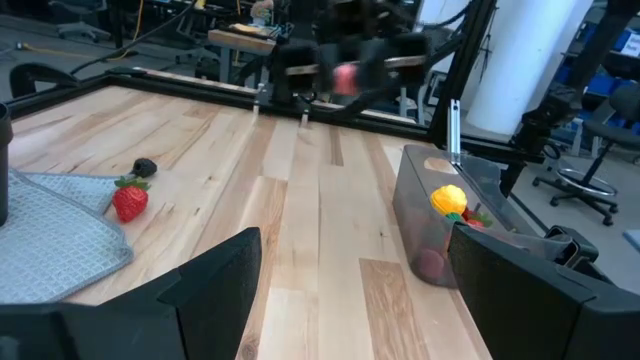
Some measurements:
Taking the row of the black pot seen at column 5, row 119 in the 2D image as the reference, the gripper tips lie below it.
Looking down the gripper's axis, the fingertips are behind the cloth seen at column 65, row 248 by 0.146 meters.
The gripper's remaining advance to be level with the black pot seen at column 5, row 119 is 0.169 meters.
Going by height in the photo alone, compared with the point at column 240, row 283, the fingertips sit higher.
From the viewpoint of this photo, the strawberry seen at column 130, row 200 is 0.331 meters away.
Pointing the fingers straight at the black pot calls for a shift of 0.273 meters to the left and 0.014 meters up.
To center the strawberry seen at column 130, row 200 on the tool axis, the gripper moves 0.210 meters to the left and 0.075 meters down.
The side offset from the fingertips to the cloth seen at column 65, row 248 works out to 0.236 meters to the left.
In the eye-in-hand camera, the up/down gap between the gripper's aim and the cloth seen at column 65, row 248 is 0.094 meters down.
